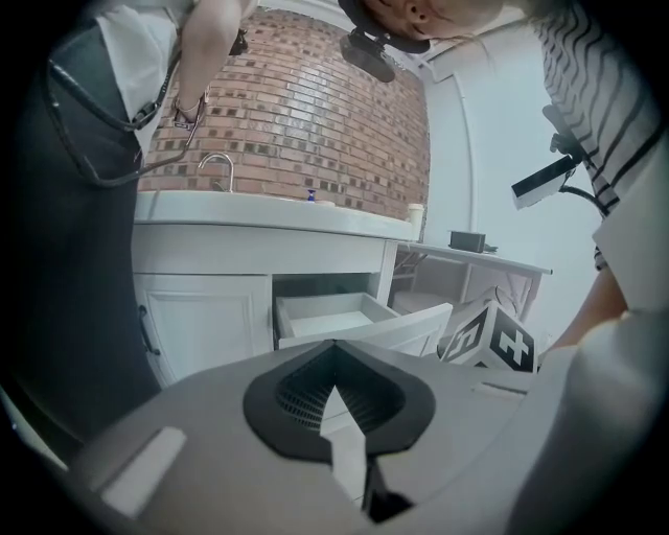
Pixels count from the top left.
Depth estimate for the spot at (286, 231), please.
Around 0.293 m
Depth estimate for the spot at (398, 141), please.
Around 0.906 m
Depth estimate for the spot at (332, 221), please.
Around 0.296 m
